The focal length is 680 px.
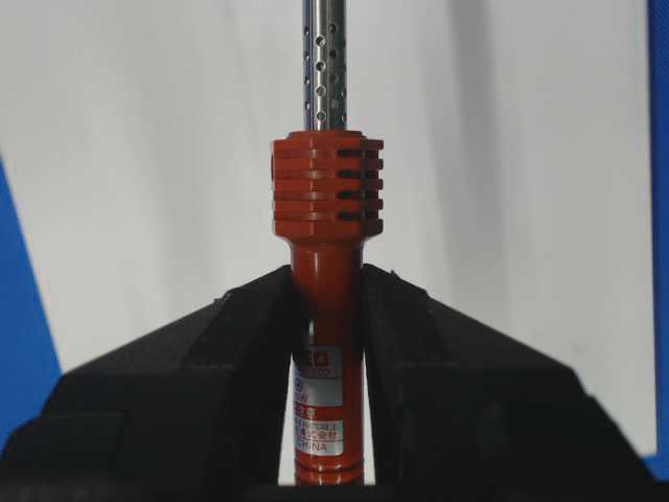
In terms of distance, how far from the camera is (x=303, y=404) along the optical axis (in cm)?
15.1

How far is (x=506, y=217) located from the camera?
23.6 centimetres

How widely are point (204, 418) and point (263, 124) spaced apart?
0.162 meters

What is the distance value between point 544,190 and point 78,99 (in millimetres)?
157

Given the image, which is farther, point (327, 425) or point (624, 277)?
point (624, 277)

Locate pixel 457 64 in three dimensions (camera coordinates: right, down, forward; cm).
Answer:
(4.1, -6.4, 22.1)

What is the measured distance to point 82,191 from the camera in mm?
222

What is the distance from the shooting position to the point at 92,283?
232 millimetres

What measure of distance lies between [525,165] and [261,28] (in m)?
0.099

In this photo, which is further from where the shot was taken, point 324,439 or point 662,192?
point 662,192

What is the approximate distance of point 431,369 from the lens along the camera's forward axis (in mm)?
83

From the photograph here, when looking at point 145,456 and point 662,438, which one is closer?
point 145,456

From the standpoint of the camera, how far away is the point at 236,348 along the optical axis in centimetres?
9.4

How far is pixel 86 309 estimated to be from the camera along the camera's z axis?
9.23 inches

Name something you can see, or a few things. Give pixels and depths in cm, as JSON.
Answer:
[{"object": "soldering iron", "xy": [325, 210], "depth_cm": 14.0}]

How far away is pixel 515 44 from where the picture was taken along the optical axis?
221 mm

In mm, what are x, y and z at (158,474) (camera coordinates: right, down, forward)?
(-16, 20, 64)

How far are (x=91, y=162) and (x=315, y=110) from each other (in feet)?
0.335
